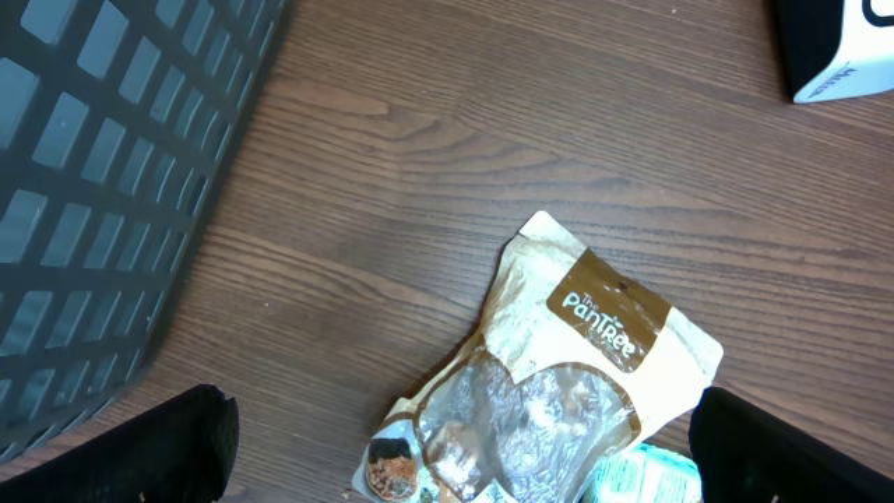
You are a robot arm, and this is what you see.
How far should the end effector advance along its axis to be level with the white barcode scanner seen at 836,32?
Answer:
0.258 m from the fingertips.
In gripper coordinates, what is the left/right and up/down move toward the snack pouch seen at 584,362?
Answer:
The in-plane displacement from the gripper axis to the snack pouch seen at 584,362 amounts to 0.086 m to the right and 0.116 m down.
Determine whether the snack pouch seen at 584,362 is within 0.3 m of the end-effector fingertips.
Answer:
yes
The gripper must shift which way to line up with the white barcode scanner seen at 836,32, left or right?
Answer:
Hmm, right.
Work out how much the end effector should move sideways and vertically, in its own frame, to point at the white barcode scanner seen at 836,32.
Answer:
Move 0.254 m to the right and 0.072 m up.
